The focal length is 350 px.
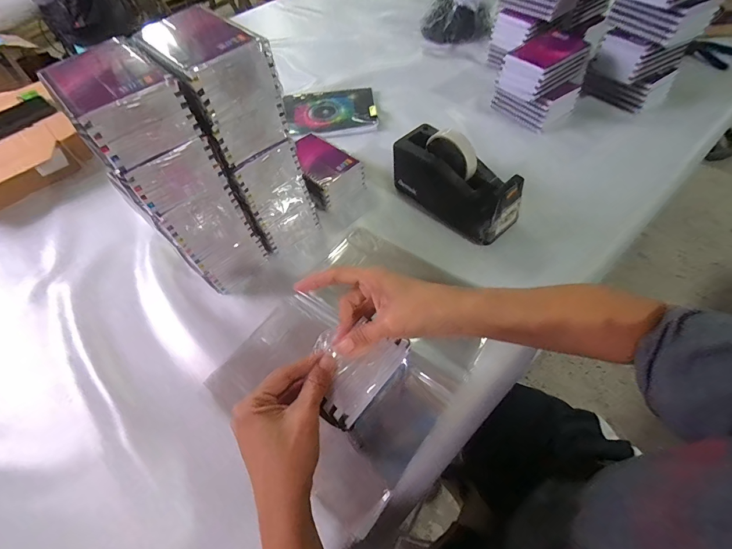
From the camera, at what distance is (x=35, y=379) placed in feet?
1.52

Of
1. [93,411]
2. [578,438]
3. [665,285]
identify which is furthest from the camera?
[665,285]

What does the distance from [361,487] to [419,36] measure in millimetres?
989

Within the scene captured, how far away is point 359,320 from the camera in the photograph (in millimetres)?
331

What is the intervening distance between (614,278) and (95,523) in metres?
1.65

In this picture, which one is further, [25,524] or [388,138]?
[388,138]

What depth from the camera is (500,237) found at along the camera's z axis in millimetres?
519

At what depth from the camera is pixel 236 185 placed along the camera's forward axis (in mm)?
428

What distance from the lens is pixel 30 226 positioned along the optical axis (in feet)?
2.04

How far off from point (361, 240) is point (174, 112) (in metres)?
0.30

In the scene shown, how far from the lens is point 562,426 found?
20.91 inches

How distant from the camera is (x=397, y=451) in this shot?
393 millimetres

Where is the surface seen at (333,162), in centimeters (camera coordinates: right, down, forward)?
(-5.4, -18.7, 57.8)

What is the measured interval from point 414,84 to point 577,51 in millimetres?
338

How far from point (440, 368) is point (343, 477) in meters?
0.16

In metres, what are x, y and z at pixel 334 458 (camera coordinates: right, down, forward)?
(-0.035, 0.202, 0.383)

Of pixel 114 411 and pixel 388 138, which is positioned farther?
pixel 388 138

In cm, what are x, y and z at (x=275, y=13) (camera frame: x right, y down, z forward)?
(-28.1, -81.4, 108.2)

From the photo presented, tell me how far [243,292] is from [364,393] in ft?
0.96

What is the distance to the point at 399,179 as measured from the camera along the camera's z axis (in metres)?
0.58

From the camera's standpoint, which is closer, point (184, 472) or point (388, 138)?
point (184, 472)

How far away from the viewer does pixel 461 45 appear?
33.09 inches

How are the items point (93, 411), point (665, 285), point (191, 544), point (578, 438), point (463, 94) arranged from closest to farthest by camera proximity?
point (191, 544) < point (93, 411) < point (578, 438) < point (463, 94) < point (665, 285)
